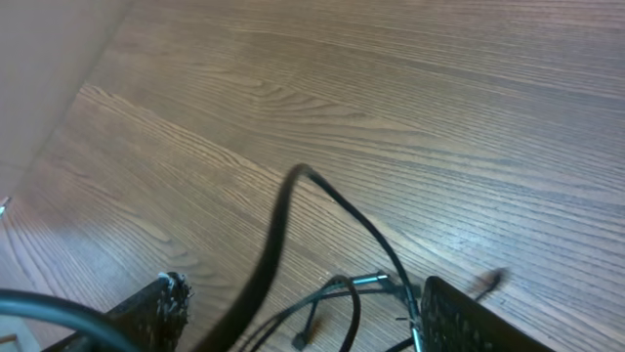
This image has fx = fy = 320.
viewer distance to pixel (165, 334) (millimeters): 77
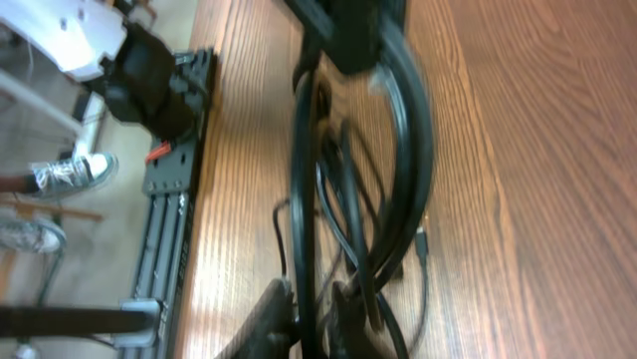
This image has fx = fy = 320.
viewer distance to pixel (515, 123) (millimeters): 380
